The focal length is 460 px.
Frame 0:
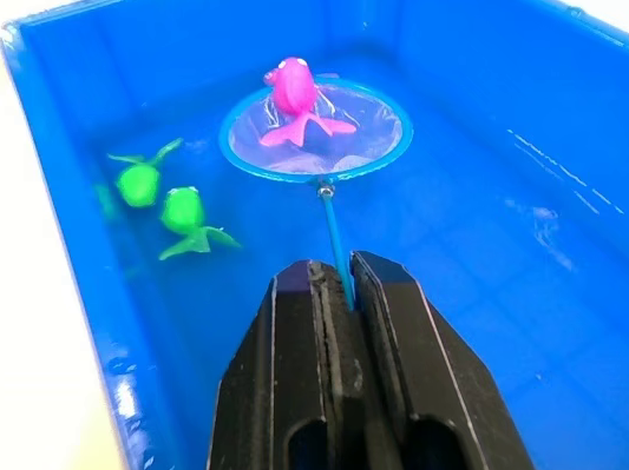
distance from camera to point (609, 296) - 0.19 meters
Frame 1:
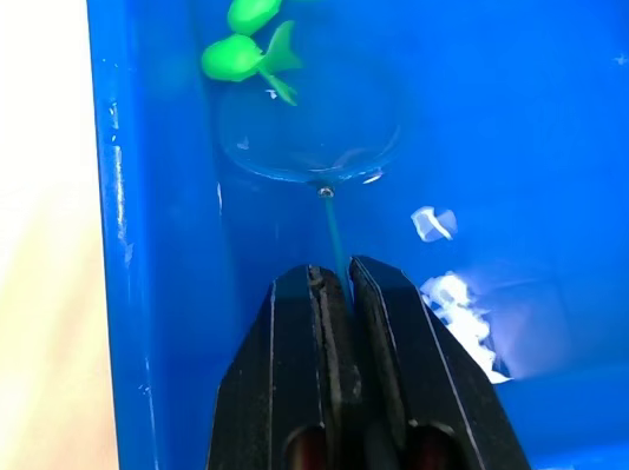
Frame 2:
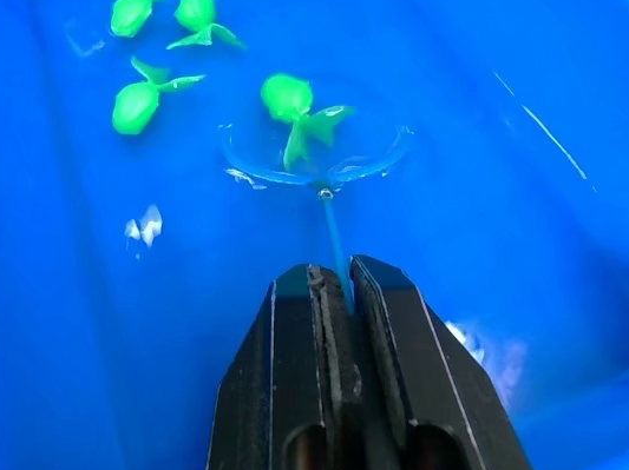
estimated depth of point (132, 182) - 0.16 meters
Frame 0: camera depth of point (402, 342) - 0.06 meters
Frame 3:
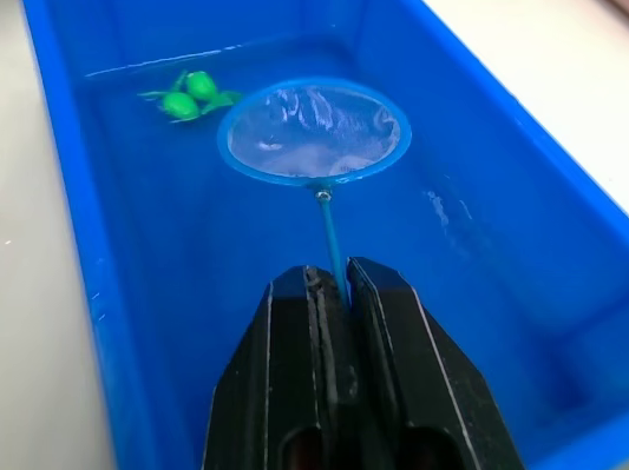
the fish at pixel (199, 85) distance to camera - 0.28 meters
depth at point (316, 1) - 0.31 meters
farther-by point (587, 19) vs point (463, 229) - 0.16 meters
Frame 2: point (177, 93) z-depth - 0.17 meters
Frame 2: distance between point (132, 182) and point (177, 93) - 0.04 meters
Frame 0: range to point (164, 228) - 0.21 meters
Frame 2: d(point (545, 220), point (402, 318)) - 0.10 meters
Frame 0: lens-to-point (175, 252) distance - 0.20 meters
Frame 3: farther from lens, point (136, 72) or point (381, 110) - point (136, 72)
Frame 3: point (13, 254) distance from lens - 0.25 meters
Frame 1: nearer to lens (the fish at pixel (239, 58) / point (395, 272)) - point (395, 272)
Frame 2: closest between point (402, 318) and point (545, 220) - point (402, 318)
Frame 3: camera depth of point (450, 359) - 0.06 meters
